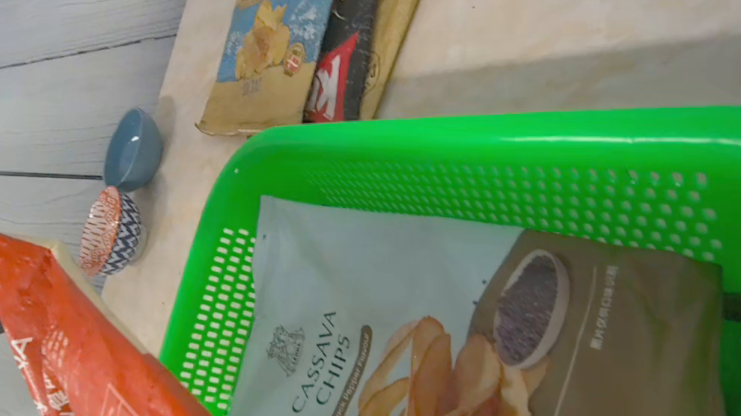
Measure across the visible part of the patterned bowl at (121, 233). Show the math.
Actual size ≈ 9.9 cm
Edges: (100, 275), (127, 195)
Size in the image = √((127 - 100)² + (275 - 195)²) = 84 px
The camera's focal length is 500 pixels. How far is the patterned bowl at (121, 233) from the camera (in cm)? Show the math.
Distance from the camera = focal length × actual size / size in the image = 500 × 9.9 / 84 = 58.9 cm
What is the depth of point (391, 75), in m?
0.408
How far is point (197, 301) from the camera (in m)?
0.381
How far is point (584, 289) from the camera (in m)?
0.212
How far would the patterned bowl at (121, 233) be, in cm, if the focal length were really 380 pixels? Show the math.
Distance from the camera = focal length × actual size / size in the image = 380 × 9.9 / 84 = 44.8 cm
